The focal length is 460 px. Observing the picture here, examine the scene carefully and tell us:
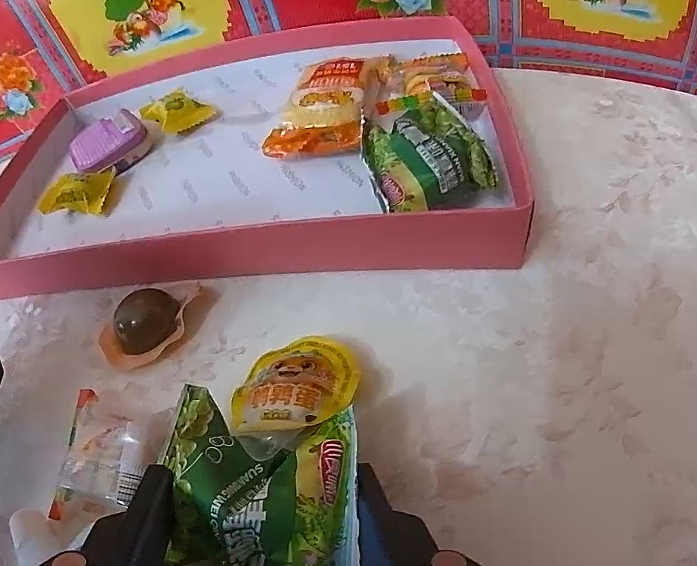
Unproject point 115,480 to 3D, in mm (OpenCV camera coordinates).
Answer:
(-67, 57, 112)

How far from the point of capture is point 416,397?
0.14m

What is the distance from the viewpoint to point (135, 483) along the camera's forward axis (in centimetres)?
11.3

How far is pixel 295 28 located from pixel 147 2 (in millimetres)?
95

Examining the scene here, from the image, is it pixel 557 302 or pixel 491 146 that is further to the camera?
pixel 491 146

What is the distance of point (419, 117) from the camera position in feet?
0.58

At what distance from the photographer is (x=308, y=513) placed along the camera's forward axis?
0.321 feet

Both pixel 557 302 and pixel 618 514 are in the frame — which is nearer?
pixel 618 514

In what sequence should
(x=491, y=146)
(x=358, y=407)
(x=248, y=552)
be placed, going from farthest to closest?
(x=491, y=146) → (x=358, y=407) → (x=248, y=552)

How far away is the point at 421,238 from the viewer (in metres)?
0.15

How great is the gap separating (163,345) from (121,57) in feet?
0.74

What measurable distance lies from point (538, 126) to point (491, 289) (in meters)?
0.11

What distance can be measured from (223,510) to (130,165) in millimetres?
218

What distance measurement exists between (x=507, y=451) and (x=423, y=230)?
7.4cm

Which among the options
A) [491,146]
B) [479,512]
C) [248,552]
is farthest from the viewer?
[491,146]

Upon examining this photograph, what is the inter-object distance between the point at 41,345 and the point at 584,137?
0.28 metres

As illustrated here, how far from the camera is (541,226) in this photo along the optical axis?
0.579 ft

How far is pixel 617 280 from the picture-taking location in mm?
156

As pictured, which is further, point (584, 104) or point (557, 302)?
point (584, 104)

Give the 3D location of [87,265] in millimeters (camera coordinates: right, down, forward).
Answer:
(-108, -10, 171)

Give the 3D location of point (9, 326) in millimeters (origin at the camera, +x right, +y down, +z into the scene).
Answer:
(-170, 16, 186)

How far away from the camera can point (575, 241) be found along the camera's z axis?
17.0cm

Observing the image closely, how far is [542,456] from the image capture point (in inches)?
4.83
